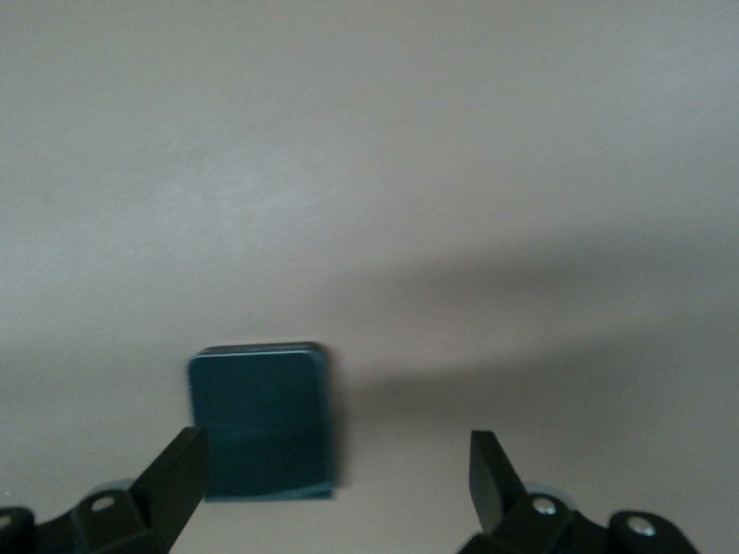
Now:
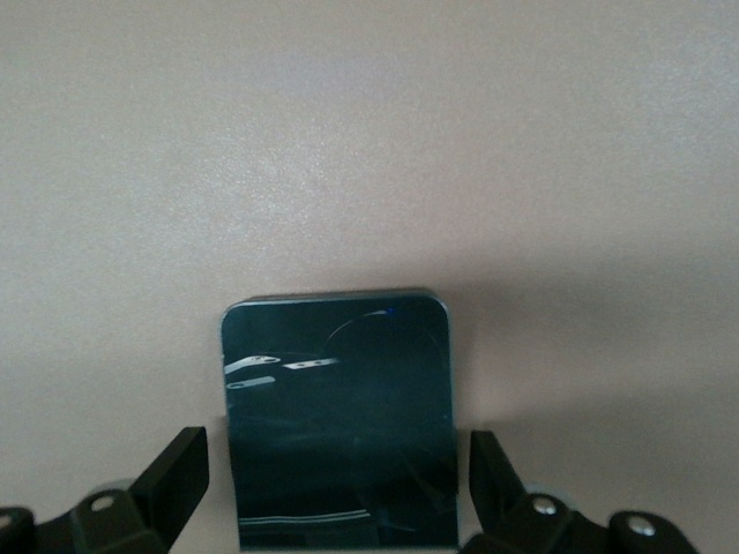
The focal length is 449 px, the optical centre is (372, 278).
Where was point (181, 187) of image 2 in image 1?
[160, 278]
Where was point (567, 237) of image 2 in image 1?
[402, 311]
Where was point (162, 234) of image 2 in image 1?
[148, 307]
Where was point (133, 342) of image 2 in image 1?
[132, 375]
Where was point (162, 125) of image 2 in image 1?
[145, 238]
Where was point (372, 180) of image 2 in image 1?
[280, 275]
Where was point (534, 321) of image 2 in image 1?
[382, 362]
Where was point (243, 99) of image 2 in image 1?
[197, 222]
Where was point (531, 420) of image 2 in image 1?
[383, 423]
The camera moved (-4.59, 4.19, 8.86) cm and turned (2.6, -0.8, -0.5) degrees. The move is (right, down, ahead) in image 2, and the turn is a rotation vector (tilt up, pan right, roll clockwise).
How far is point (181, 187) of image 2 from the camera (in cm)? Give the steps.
In image 1: (160, 278)
Lens distortion: small
Without the rotation = (160, 278) rotated by (-2.6, 0.8, 0.5) degrees = (167, 297)
Parallax in y = 297 − 187 = 110 px
Pixels from centre = 297 − 278 = 19 px
Depth = (focal length × move down − pixels from centre × move ahead) / parallax = (449 × 4.19 − 19 × 8.86) / 110 = (1881.31 − 168.34) / 110 = 1712.97 / 110 = 15.6 cm
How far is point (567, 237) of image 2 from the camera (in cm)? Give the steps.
In image 1: (402, 311)
Lens distortion: small
Without the rotation = (402, 311) rotated by (-2.6, 0.8, 0.5) degrees = (408, 332)
Parallax in x = 408 − 567 = -159 px
Pixels from centre = 408 − 372 = 36 px
Depth = (focal length × move right − pixels from centre × move ahead) / parallax = (449 × (-4.59) − 36 × 8.86) / (-159) = (-2060.91 − 318.96) / (-159) = -2379.87 / (-159) = 15.0 cm
